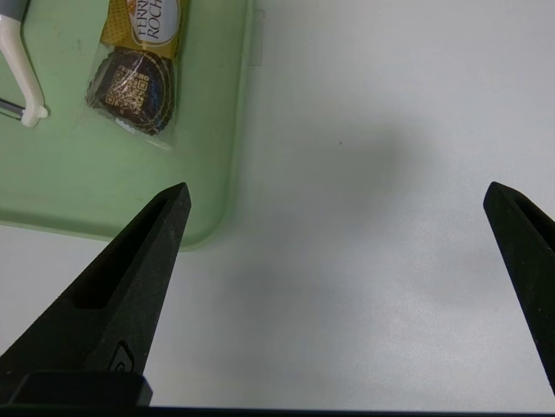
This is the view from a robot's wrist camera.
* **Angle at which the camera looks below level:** 78°
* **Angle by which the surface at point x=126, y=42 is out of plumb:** 80°
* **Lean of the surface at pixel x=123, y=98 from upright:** 68°
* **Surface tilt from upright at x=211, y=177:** 89°
